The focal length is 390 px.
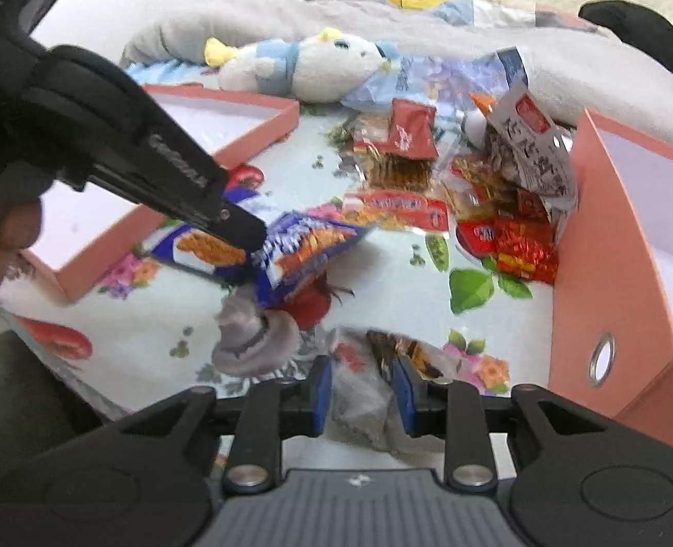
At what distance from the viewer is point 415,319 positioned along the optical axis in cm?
25.4

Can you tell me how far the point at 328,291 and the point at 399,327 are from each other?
55mm

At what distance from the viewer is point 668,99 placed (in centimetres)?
50.3

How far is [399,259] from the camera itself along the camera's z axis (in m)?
0.296

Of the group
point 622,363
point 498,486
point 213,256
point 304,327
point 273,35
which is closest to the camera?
point 498,486

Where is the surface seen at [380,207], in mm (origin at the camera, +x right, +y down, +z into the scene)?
(40, -60, 342)

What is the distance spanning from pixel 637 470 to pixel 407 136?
0.404 metres

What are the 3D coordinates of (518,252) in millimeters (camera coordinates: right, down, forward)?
(146, -17, 285)

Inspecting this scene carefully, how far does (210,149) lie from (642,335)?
1.437 feet

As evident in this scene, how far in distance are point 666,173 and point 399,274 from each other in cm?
30.3

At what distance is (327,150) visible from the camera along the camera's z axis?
1.388ft

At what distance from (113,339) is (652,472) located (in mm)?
278

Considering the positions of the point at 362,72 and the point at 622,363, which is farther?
the point at 362,72

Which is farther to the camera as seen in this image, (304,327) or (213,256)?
(213,256)

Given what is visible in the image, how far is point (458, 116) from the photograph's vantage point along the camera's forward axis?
0.440 m

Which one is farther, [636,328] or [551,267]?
[551,267]

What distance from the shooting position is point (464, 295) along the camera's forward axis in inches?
10.65

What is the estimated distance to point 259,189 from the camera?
362 mm

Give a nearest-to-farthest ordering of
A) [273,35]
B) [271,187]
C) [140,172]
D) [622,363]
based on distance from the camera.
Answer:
[140,172], [622,363], [271,187], [273,35]

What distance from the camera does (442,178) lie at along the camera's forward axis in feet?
1.221

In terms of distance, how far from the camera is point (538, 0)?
1.305 m

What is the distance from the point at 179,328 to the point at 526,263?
0.261m

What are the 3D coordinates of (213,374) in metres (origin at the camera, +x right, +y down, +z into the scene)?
(-0.074, 0.060, 0.217)
